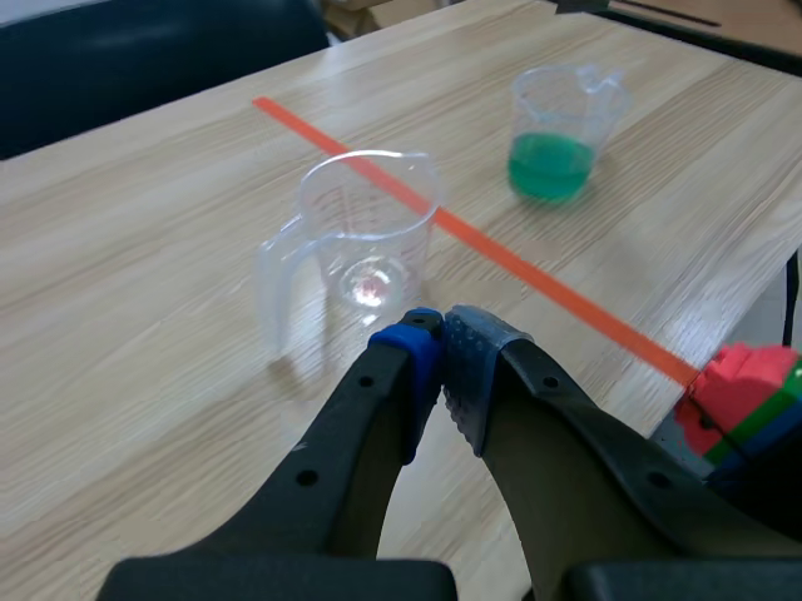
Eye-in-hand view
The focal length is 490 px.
Prompt: If you cut the photo in half but wanted to keep the strip, which half would you throw away, right or left?
Response: left

Prompt: To move the strip away from the middle of the image, do I slide it right or left?
Response: right

